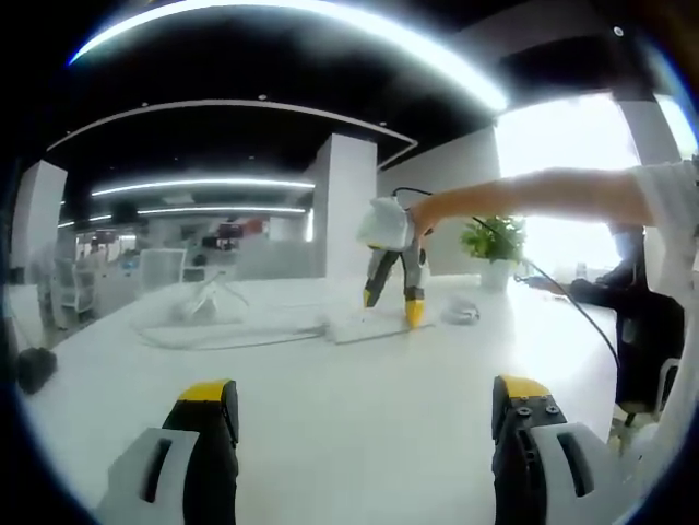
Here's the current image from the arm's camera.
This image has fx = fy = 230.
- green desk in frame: No
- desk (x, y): [350, 427]
